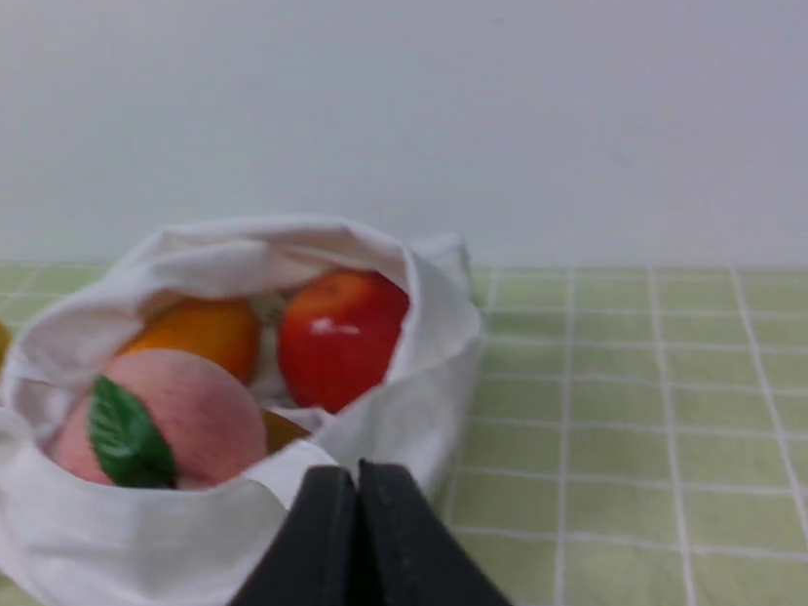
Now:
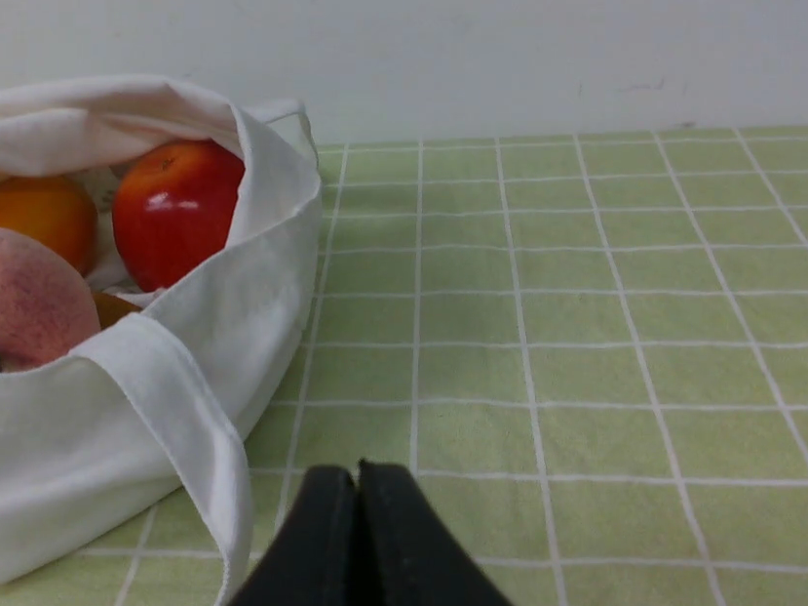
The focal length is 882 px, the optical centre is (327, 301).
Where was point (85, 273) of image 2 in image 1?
[249, 388]
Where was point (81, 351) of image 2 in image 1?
[254, 475]
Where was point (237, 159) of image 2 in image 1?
[402, 294]
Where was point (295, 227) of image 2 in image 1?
[453, 363]
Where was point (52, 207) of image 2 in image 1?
[225, 325]
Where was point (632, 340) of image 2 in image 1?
[791, 487]
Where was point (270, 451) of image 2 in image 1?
hidden
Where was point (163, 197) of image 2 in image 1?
[326, 321]
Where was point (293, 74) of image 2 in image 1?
[446, 200]
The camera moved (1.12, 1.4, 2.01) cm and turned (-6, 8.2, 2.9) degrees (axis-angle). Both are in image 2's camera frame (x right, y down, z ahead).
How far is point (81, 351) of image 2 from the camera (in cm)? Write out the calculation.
Same point in image 1: (254, 475)
Lens distortion: small
Without the rotation = (254, 475) rotated by (6, -8.2, -2.9) degrees = (133, 390)
Disparity in x = 133 - 81 = 52 px
Pixels from centre = 133 - 327 = -194 px
Depth = (focal length * move right - pixels from centre * move ahead) / disparity = (882 * 1.12 - (-194) * 2.01) / 52 = (987.84 - (-389.94)) / 52 = 1377.78 / 52 = 26.5 cm
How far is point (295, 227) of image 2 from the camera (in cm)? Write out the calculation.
Same point in image 1: (453, 363)
Lens distortion: small
Without the rotation = (453, 363) rotated by (6, -8.2, -2.9) degrees = (326, 267)
Disparity in y = 267 - 227 = 40 px
Pixels from centre = 267 - 301 = -34 px
Depth = (focal length * move down - pixels from centre * move ahead) / disparity = (882 * 1.4 - (-34) * 2.01) / 40 = (1234.8 - (-68.34)) / 40 = 1303.14 / 40 = 32.6 cm
